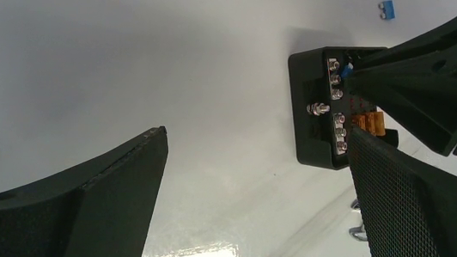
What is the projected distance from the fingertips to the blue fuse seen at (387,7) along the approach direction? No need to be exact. The blue fuse seen at (387,7): 0.20 m.
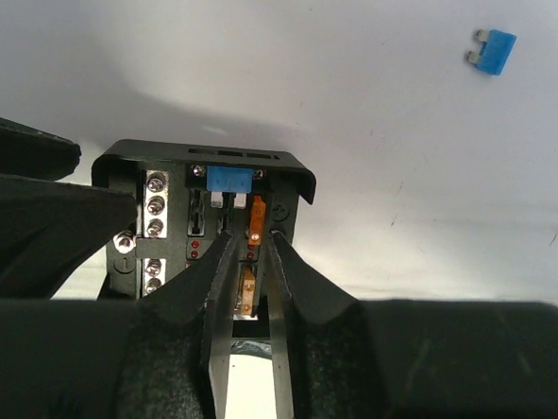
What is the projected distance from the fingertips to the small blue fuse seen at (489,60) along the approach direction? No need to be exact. The small blue fuse seen at (489,60): 0.08 m.
